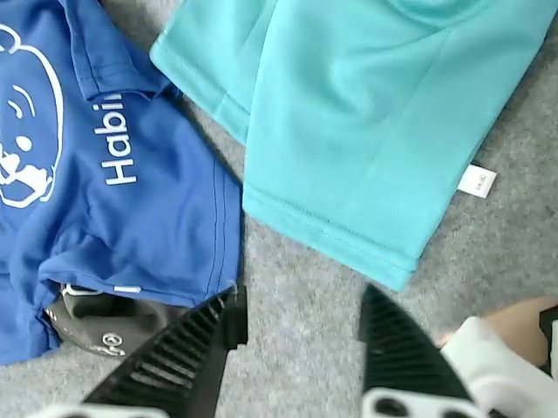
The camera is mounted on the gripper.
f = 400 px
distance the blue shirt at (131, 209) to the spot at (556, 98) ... 25.2 centimeters
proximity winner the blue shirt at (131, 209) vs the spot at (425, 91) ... The spot at (425, 91)
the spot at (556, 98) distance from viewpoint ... 18.6 centimeters
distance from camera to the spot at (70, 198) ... 28.1 centimeters
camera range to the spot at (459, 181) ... 20.8 centimeters
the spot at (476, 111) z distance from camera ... 19.9 centimeters
